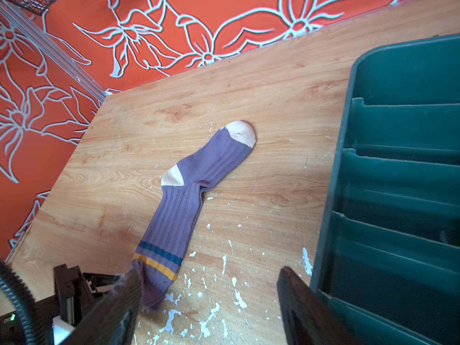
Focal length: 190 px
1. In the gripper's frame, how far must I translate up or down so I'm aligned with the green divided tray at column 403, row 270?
down: 7.7 centimetres
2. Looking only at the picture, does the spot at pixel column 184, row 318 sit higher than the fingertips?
no
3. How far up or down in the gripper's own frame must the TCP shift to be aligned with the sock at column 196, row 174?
down: 7.9 centimetres
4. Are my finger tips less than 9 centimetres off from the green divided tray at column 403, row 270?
no
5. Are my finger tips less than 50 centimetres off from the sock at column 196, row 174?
yes
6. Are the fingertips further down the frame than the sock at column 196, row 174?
yes
